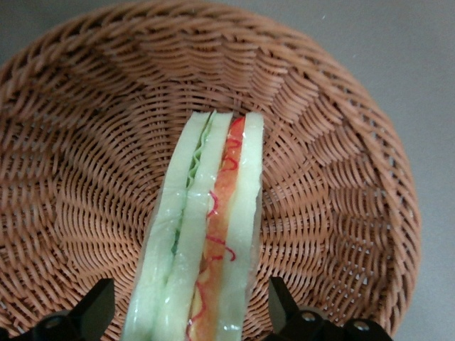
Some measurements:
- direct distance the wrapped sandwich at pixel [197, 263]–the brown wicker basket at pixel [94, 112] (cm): 13.4
